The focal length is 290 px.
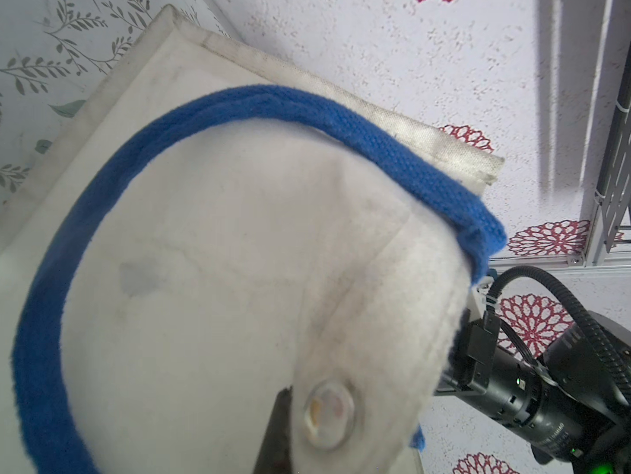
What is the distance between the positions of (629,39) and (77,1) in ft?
1.884

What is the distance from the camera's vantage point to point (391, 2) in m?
0.352

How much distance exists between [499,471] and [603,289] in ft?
1.636

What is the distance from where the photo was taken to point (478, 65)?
0.403 m

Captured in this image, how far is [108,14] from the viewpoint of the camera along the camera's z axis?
245 mm

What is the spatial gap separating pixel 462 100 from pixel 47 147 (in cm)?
50.5

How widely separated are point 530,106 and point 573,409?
39.0 centimetres

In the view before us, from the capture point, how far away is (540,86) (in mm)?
418

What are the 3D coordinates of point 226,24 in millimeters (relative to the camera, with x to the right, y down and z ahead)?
(-114, -254, 366)

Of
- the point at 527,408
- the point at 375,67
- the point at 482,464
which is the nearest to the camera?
the point at 527,408

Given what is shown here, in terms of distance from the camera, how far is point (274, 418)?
0.240ft

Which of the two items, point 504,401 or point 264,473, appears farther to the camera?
point 504,401

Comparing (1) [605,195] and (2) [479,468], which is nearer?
(1) [605,195]

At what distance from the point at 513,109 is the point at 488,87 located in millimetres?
61

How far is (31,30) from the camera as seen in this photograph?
0.202 meters

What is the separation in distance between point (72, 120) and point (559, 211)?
2.732 feet

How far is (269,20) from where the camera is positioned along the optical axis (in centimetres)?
38.5

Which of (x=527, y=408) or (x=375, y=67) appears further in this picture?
(x=375, y=67)

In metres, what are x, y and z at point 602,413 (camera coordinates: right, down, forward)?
(0.215, 0.124, 0.226)

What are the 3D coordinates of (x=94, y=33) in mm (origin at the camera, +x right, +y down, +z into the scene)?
(-185, -160, 235)

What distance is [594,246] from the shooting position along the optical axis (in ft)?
2.286

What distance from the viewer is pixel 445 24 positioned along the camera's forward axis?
366 millimetres

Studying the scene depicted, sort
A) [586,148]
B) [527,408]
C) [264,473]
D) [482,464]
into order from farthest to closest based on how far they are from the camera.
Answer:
1. [482,464]
2. [586,148]
3. [527,408]
4. [264,473]
